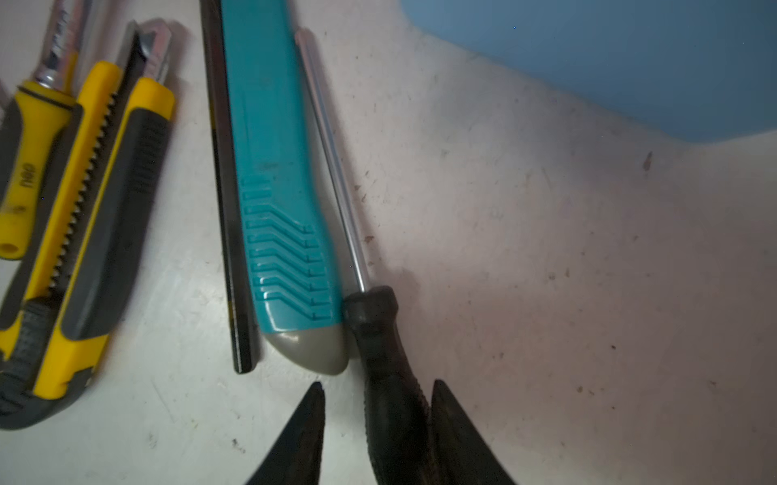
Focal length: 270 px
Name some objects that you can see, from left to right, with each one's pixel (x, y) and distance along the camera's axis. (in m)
1. yellow black utility knife: [73, 284]; 0.103 m
2. black pencil: [244, 327]; 0.110 m
3. teal utility knife: [276, 239]; 0.101 m
4. black handle screwdriver: [400, 448]; 0.089 m

